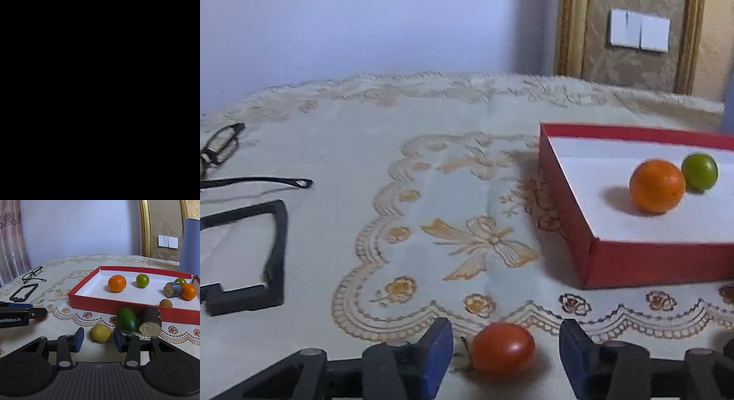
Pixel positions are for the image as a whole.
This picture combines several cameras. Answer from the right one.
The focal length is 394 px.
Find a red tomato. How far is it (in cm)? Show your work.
Position in the image: (502, 349)
Edge pixels: (469, 351), (536, 351)
Size in the image = 536 - 469 = 67 px
Real size: about 2.8 cm
Distance = focal length * real size / size in the image = 394 * 2.8 / 67 = 16.5 cm
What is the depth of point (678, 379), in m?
0.091
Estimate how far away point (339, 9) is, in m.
0.760
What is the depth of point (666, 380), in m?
0.093
